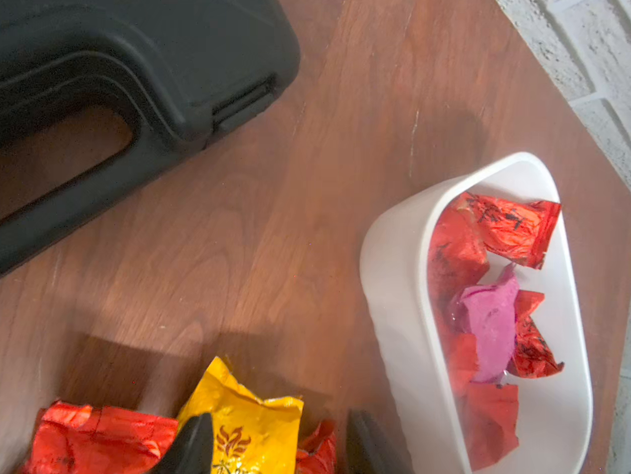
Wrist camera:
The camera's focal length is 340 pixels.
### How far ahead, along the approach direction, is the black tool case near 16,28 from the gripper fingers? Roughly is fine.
About 5cm

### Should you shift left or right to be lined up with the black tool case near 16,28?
Left

